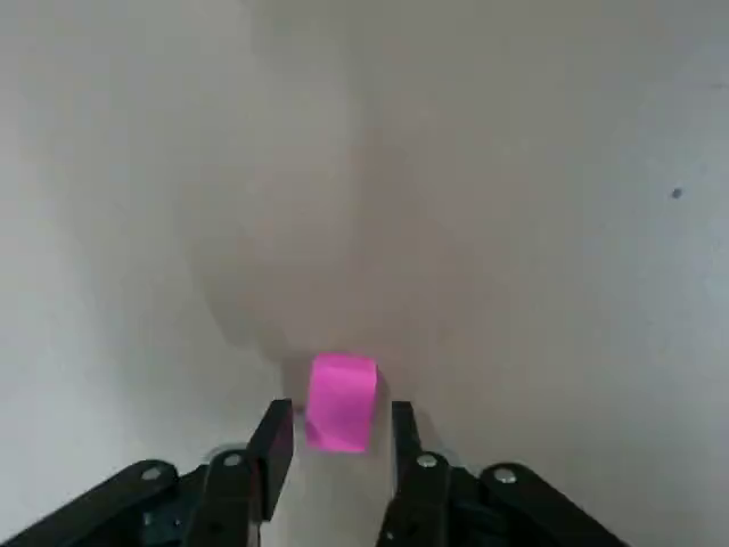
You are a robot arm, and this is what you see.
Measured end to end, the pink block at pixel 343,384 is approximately 1.4 inches.
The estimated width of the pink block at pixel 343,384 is 0.9 inches.
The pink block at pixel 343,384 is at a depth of 6.1 inches.
